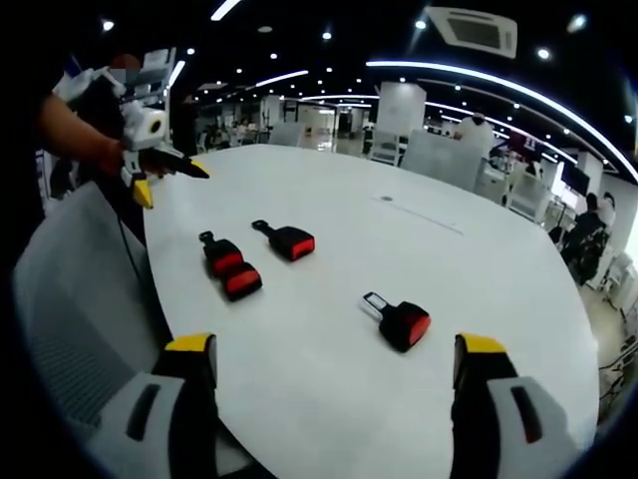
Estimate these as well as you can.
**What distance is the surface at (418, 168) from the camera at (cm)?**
105.5

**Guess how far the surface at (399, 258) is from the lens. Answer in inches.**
13.8

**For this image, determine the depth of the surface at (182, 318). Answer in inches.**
8.1

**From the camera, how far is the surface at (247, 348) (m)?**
0.191

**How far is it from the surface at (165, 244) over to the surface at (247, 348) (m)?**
0.295

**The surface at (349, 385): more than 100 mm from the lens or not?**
Yes.

